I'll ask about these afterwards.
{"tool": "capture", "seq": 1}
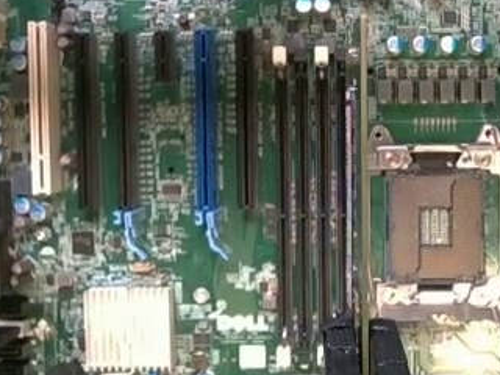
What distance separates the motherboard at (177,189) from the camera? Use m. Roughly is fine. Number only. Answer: 0.32
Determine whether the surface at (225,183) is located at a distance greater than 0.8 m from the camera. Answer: no
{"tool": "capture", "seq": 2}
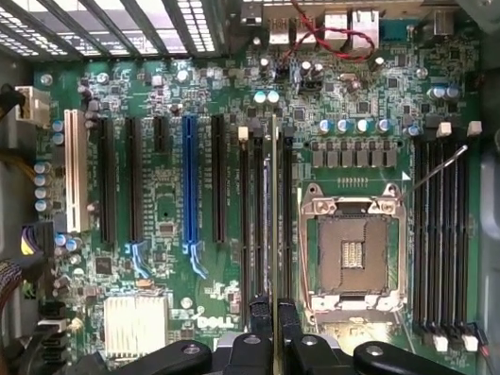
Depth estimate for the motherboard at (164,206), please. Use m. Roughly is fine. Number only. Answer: 0.27
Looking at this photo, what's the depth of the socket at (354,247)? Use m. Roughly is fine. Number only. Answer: 0.27
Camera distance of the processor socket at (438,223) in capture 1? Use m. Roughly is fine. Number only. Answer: 0.31
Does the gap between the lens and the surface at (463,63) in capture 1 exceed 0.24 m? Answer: yes
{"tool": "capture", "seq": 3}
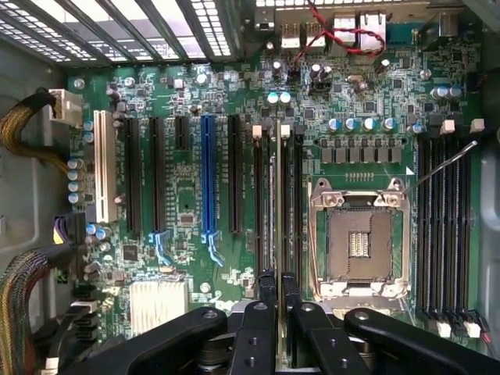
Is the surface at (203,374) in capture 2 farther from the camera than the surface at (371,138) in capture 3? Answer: no
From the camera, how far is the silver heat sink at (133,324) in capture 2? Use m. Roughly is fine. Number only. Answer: 0.26
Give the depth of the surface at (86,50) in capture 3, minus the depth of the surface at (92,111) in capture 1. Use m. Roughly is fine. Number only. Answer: -0.10
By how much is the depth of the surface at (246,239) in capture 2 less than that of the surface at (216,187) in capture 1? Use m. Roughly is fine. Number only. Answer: 0.05
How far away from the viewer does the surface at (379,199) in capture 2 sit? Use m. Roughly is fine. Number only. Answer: 0.27
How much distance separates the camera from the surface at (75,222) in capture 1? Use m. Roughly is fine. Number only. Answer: 0.33
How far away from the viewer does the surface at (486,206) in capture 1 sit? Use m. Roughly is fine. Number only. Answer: 0.30
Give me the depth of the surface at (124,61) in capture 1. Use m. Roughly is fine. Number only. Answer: 0.31
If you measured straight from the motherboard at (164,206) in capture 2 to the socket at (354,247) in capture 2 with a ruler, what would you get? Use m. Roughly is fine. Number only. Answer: 0.14
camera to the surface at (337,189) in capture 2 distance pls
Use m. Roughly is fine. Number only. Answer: 0.27
